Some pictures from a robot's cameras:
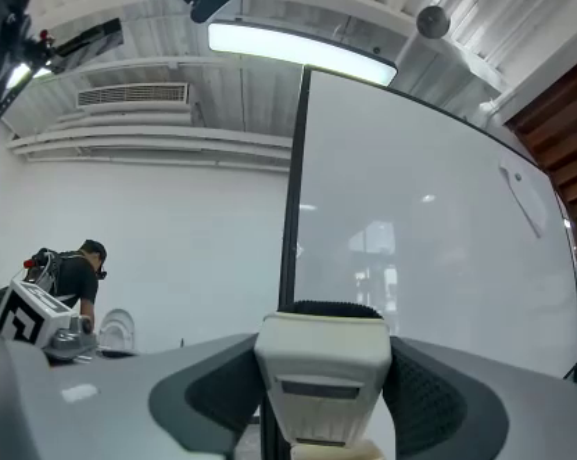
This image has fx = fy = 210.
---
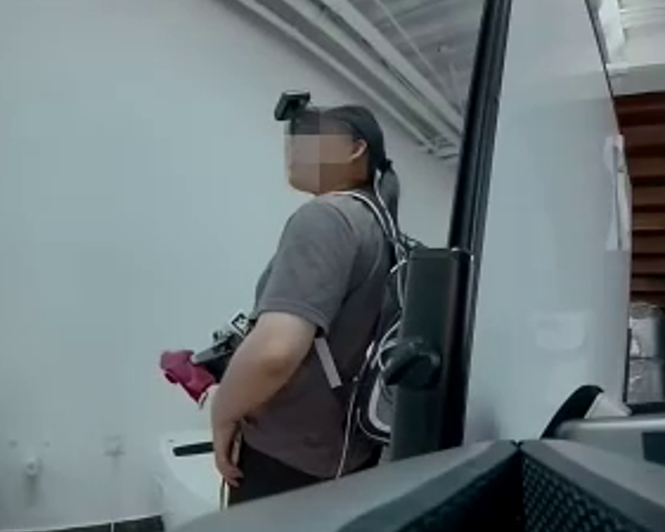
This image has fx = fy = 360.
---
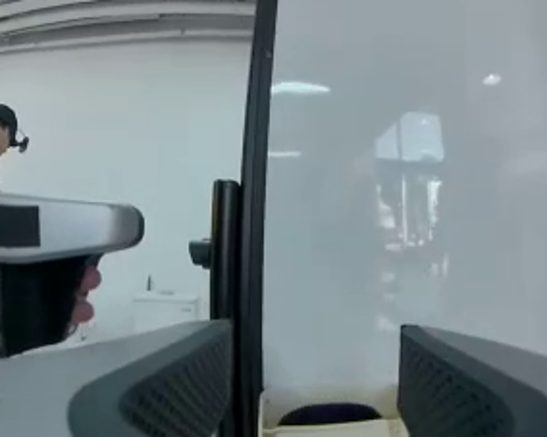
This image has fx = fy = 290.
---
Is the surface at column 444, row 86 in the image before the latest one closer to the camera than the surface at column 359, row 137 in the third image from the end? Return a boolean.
false
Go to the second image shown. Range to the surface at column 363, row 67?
83.1 inches
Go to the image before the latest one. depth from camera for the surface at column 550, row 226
11.0 inches
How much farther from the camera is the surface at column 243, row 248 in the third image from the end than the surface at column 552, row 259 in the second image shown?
70.0 inches
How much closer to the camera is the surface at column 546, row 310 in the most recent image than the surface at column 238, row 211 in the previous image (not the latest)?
67.0 inches
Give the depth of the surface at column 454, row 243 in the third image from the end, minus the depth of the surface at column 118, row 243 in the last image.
7.5 inches
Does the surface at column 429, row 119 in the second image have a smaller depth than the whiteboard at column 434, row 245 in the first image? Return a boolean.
false
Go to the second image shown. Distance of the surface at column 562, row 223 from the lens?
12.2 inches
